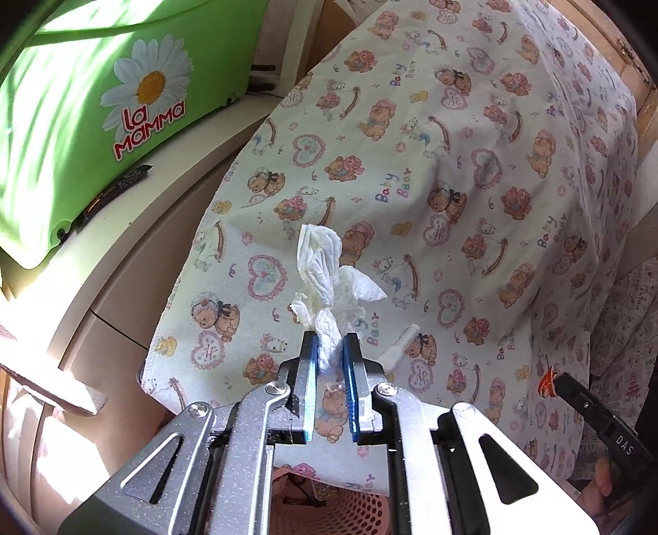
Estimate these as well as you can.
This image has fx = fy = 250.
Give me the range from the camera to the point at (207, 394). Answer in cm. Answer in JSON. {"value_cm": 14.6}
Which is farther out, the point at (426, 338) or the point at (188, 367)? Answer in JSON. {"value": "point at (426, 338)"}
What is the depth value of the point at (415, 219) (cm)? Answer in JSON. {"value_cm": 19.8}
